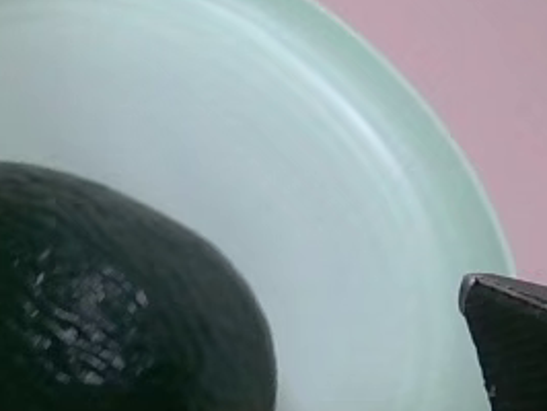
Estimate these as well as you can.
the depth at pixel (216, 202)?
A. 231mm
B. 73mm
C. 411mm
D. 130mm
A.
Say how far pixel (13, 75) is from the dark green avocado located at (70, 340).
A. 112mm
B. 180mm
A.
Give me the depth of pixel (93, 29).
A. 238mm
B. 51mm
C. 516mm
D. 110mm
A.
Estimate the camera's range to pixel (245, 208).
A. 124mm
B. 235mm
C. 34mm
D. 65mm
B.
